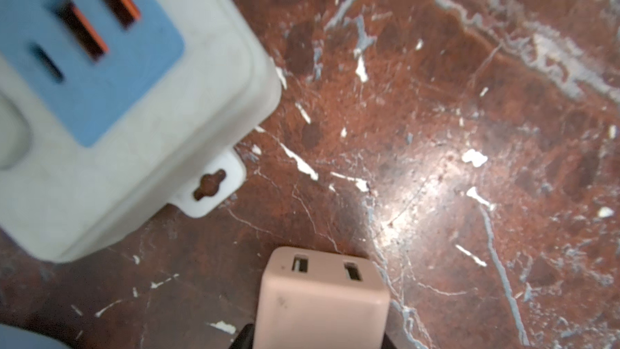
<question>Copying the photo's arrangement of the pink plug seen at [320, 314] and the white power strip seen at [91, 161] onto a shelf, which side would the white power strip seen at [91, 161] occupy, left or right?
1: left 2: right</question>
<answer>1</answer>
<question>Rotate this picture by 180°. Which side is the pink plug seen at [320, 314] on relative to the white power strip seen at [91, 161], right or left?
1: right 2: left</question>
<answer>2</answer>
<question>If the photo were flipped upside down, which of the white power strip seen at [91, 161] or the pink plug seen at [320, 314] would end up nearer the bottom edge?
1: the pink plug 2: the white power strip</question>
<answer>2</answer>
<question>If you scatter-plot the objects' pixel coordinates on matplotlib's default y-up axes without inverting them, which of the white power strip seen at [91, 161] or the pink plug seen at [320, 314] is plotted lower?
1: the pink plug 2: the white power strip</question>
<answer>2</answer>
